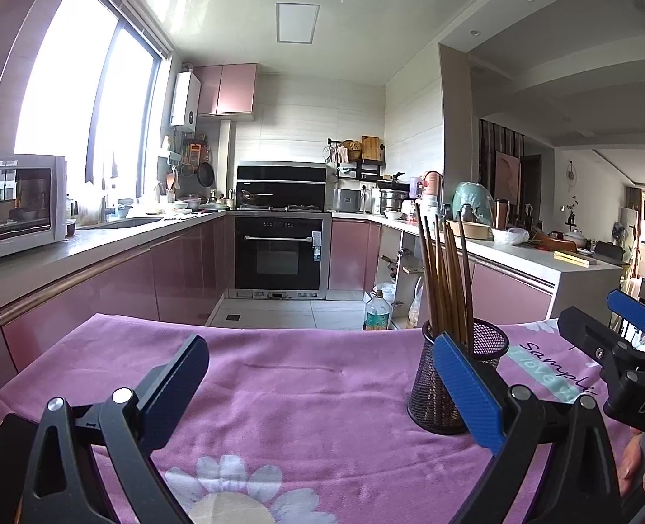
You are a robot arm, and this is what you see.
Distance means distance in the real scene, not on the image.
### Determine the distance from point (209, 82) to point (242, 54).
Just about 0.43 metres.

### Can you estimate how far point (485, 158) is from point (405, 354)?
3.42 metres

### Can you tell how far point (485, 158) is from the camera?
About 2.85 metres.

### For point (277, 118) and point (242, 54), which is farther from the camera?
I think point (277, 118).

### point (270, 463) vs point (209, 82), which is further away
Point (209, 82), by depth.

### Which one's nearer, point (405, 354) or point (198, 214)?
Point (405, 354).

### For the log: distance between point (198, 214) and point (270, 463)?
Approximately 1.60 metres.

